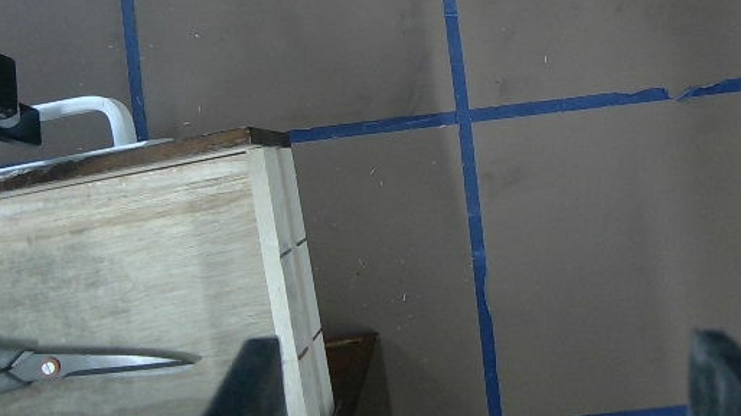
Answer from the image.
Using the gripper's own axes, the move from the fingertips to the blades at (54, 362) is 22 centimetres left, 10 centimetres down and 20 centimetres forward.
